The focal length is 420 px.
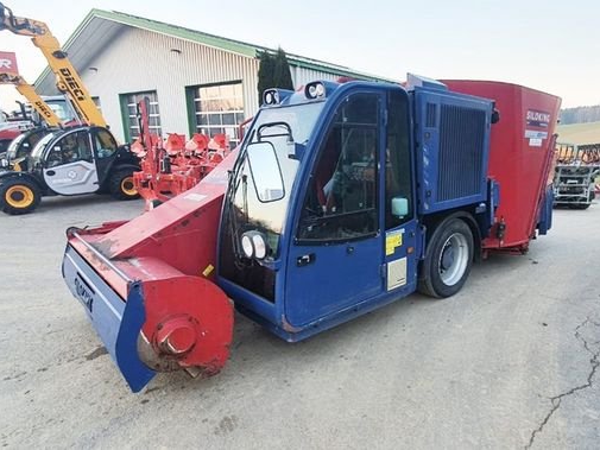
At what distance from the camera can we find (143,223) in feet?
12.5

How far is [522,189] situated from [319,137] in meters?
3.46

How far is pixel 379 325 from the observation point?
395cm

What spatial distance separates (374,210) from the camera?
3.48m

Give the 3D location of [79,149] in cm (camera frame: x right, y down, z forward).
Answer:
(-549, -193, 1150)

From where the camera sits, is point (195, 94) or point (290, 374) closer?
point (290, 374)

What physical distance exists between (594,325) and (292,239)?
3039 mm

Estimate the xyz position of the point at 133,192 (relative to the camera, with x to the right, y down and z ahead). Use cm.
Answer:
(-452, -89, 1240)

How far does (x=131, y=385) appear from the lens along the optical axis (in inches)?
108

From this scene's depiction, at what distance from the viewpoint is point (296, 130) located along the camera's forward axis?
10.7ft

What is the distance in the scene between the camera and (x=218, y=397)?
3.00m

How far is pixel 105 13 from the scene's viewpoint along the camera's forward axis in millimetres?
17720

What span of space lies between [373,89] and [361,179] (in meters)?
0.75

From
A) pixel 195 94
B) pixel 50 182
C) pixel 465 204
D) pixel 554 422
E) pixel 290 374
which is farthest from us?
pixel 195 94

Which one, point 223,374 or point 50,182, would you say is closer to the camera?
point 223,374

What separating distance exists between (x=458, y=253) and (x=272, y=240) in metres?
2.68

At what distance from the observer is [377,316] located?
4168 mm

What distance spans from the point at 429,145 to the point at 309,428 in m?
2.68

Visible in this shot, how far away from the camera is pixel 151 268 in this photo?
10.1ft

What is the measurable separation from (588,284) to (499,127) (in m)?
2.24

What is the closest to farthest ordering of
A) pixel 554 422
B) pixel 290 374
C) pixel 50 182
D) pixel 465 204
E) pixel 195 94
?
pixel 554 422
pixel 290 374
pixel 465 204
pixel 50 182
pixel 195 94

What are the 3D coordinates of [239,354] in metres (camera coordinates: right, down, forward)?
(-0.48, 1.08, 3.59)
